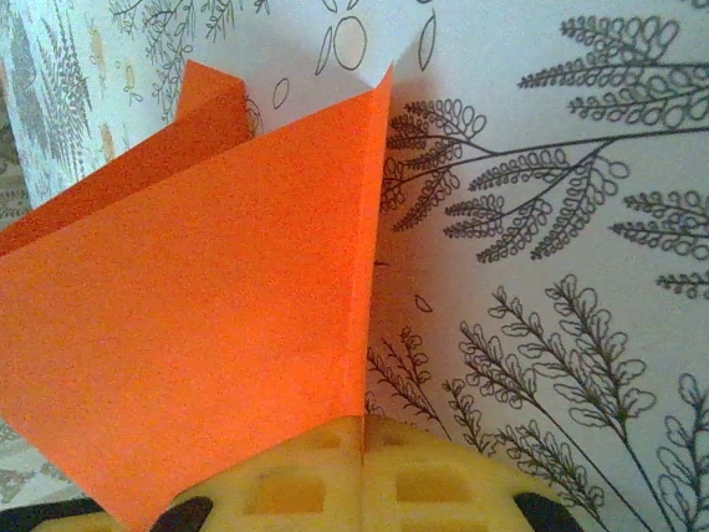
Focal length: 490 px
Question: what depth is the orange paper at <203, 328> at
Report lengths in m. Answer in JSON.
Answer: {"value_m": 0.089}

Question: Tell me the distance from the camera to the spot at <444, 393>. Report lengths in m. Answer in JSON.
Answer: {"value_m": 0.089}

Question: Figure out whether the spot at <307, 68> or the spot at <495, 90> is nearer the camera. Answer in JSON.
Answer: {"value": "spot at <495, 90>"}

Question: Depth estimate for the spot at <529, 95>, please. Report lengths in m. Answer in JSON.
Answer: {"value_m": 0.063}

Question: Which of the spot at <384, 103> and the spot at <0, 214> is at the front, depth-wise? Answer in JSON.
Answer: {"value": "spot at <384, 103>"}

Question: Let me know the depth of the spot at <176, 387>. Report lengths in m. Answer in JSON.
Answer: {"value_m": 0.091}

